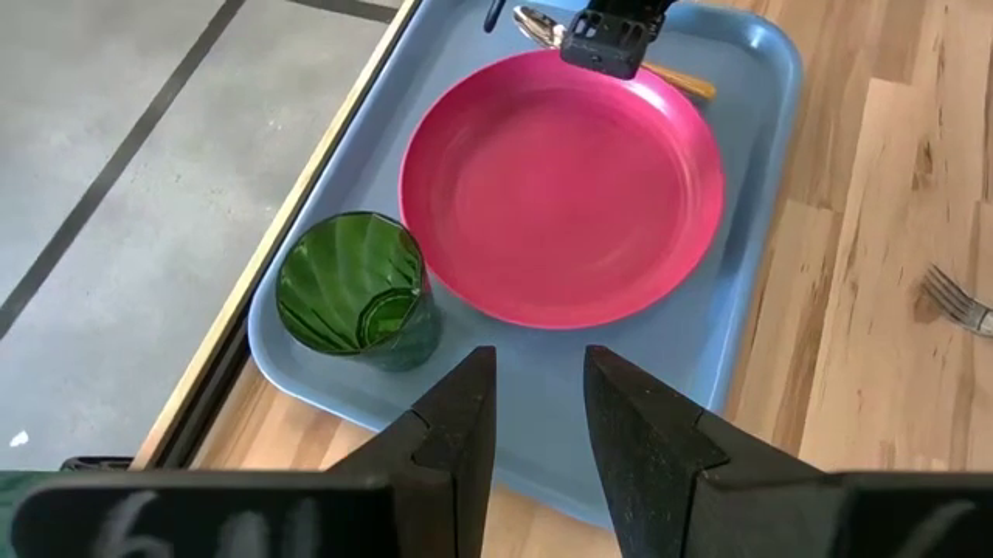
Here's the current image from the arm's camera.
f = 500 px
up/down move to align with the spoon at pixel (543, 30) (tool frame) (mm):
up 118
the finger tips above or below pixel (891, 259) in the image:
below
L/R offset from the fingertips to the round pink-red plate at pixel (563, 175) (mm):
right 42
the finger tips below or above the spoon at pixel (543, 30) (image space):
below
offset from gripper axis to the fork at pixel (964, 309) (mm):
right 329, down 87
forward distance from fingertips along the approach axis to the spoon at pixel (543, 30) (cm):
42.1
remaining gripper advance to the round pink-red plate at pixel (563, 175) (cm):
33.2
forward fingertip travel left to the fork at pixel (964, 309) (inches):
9.5
